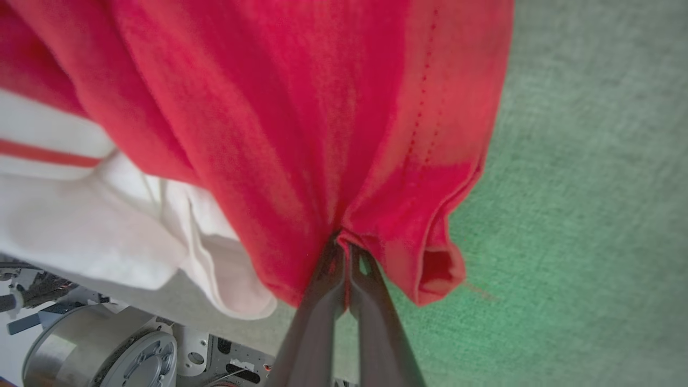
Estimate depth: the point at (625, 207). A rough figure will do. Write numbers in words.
Seventy millimetres

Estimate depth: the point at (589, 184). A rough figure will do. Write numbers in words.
Seventy-one millimetres

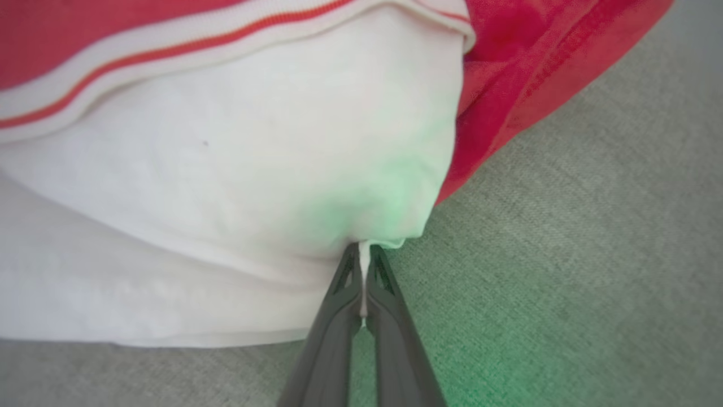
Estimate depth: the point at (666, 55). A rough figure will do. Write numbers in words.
One hundred five millimetres

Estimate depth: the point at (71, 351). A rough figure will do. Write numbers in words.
Ninety-three millimetres

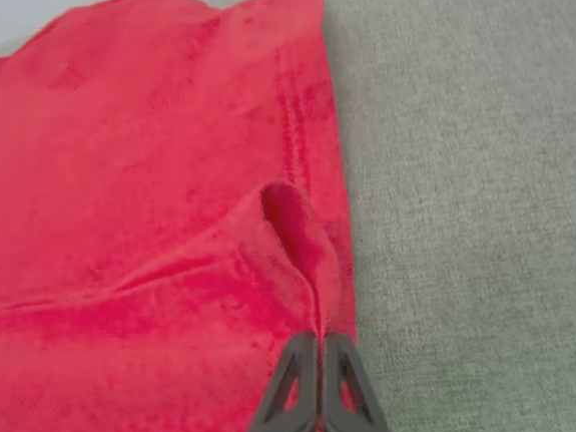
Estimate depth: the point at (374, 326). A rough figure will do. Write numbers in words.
One hundred forty-two millimetres

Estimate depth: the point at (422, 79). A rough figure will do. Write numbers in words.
Two hundred four millimetres

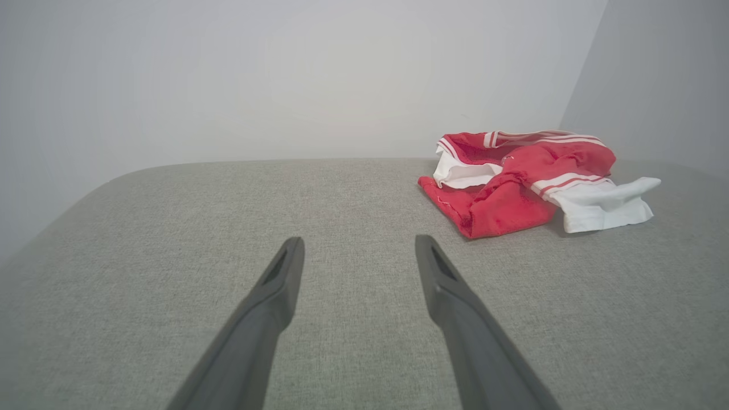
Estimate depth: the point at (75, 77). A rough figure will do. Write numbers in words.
Four hundred ninety-nine millimetres

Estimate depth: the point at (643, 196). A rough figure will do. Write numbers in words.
Three hundred fifty-five millimetres

